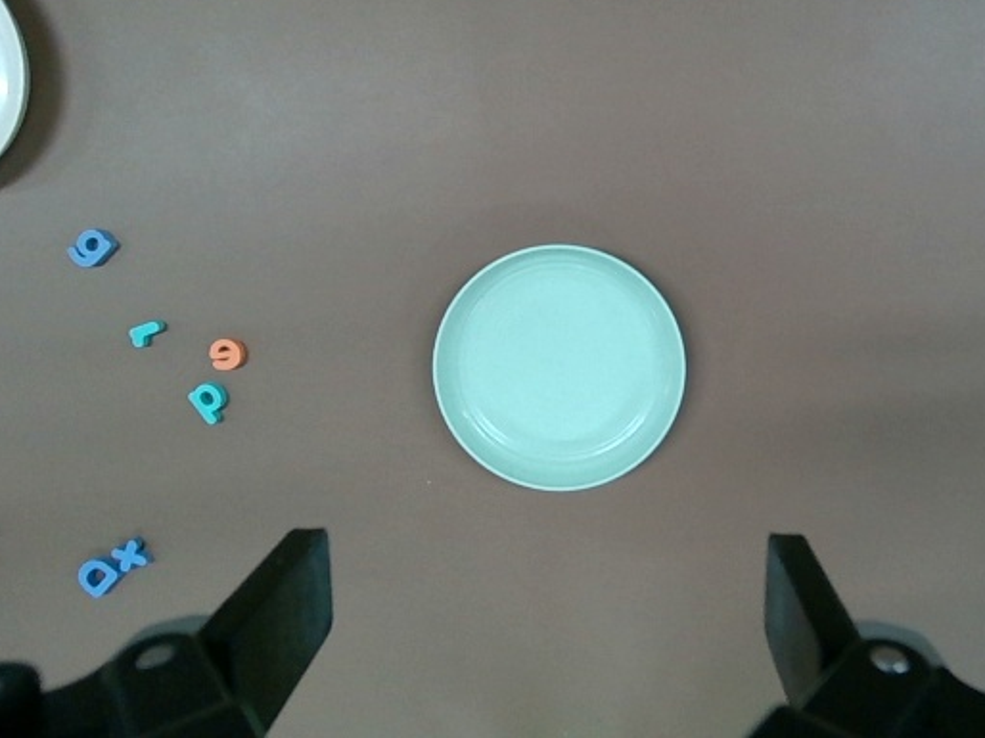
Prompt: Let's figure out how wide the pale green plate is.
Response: 20.1 centimeters

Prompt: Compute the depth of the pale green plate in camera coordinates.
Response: 60.1 centimeters

